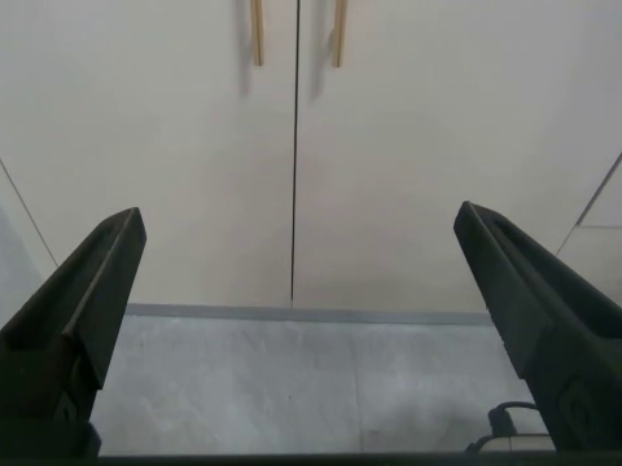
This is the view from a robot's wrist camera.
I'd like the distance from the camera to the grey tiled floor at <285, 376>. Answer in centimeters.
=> Roughly 76.5 centimeters.
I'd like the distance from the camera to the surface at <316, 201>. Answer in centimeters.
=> Roughly 57.5 centimeters.
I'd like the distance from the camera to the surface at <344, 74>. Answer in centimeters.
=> Roughly 45.4 centimeters.
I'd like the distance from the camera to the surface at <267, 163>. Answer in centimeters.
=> Roughly 53.0 centimeters.
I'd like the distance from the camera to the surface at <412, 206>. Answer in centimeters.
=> Roughly 58.3 centimeters.
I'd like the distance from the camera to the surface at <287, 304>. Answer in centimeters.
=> Roughly 73.5 centimeters.
